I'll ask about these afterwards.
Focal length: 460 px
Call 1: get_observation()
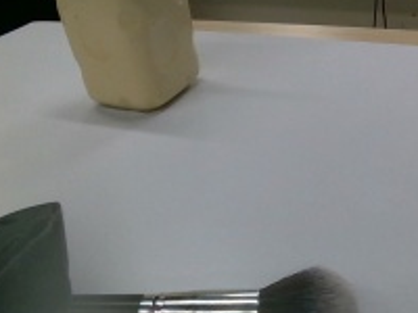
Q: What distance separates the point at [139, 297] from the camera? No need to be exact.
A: 8 inches
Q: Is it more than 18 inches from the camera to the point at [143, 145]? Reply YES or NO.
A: NO
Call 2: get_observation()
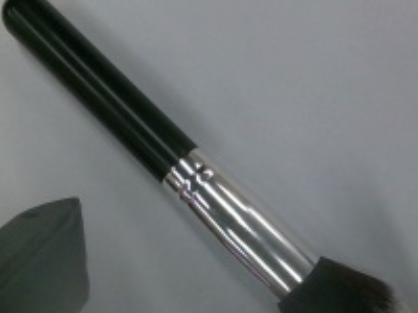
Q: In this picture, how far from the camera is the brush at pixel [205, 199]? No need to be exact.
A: 5 inches
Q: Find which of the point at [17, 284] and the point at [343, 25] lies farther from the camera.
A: the point at [343, 25]
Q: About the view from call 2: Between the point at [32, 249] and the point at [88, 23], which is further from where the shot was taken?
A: the point at [88, 23]
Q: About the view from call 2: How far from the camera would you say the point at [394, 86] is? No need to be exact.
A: 6 inches
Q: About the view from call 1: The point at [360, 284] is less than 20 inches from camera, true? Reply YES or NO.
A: YES
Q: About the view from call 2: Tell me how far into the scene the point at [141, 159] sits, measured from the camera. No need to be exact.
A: 6 inches
